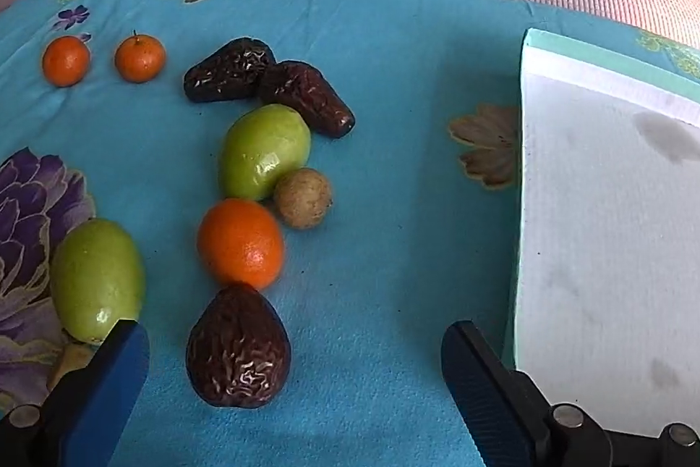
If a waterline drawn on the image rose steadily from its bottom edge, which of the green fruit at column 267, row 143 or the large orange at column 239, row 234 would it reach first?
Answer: the large orange
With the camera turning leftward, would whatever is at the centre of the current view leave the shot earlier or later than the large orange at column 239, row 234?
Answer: earlier
